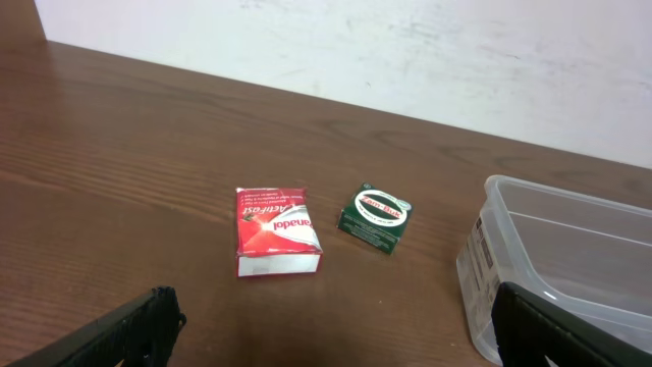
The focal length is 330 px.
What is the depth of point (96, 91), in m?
0.479
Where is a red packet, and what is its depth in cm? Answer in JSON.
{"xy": [279, 250], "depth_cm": 26.7}
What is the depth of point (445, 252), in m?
0.347
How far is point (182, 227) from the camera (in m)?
0.308
